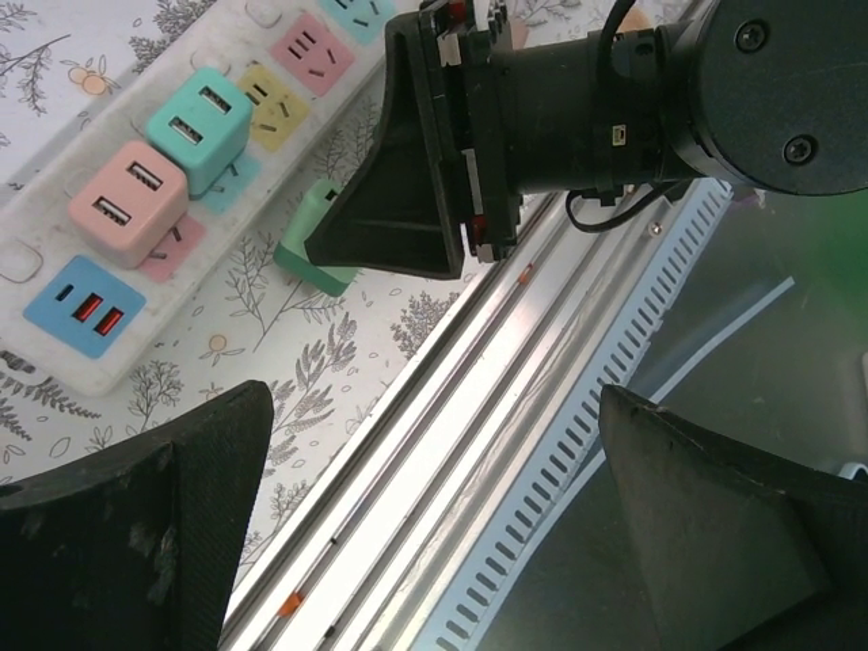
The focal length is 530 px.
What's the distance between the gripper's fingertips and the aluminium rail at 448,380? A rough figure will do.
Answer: About 7 inches
